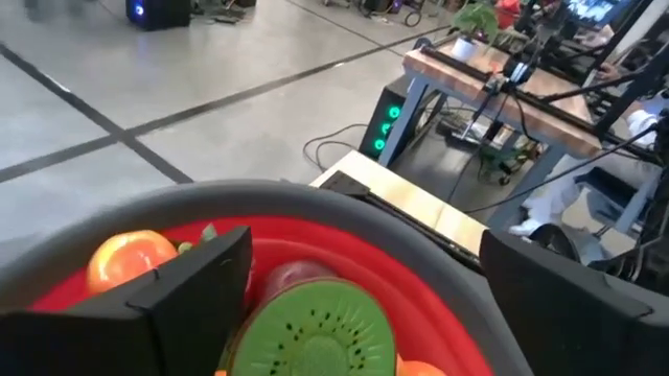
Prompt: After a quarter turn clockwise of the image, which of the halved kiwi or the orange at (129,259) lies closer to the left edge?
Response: The halved kiwi.

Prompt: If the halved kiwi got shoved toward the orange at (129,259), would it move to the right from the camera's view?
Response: No.

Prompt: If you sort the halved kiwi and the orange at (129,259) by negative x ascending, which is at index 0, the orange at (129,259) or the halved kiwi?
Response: The halved kiwi.

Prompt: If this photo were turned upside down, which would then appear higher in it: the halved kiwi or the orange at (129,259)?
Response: The halved kiwi.

